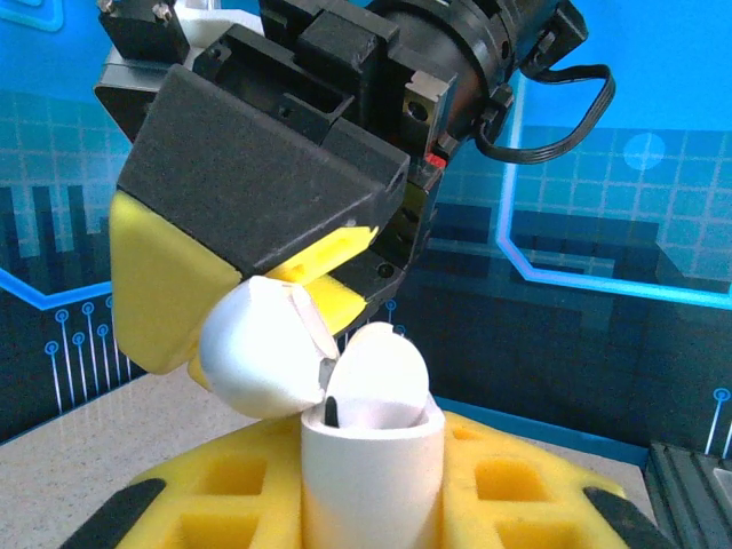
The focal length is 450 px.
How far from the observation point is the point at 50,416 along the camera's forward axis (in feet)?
1.945

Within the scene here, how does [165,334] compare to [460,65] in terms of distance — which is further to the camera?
[460,65]

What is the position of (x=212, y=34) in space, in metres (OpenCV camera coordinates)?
(-0.052, -0.080, 0.148)

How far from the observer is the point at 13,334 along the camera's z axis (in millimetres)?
536

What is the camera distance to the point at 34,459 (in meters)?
0.498

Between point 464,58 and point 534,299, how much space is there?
1.726 feet

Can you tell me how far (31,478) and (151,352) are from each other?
1.702ft

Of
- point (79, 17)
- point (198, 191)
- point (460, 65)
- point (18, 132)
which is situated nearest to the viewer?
point (198, 191)

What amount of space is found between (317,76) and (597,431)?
26.05 inches

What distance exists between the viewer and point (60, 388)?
599 mm

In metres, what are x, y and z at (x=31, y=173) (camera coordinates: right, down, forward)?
(-0.403, -0.121, 0.530)

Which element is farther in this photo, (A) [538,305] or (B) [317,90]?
(A) [538,305]

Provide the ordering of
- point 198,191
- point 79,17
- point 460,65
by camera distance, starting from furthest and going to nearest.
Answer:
point 79,17 > point 460,65 > point 198,191

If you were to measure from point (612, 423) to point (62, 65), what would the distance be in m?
0.853

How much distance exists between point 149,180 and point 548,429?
26.21 inches

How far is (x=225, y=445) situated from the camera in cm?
7.0

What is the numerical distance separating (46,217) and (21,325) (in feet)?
0.447

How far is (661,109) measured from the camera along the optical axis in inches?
20.40

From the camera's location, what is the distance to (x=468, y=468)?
0.211 feet

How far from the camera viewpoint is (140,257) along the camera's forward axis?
9.2 centimetres

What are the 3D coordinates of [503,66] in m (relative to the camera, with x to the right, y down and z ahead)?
(0.049, -0.073, 0.156)

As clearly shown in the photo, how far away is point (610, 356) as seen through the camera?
0.589m
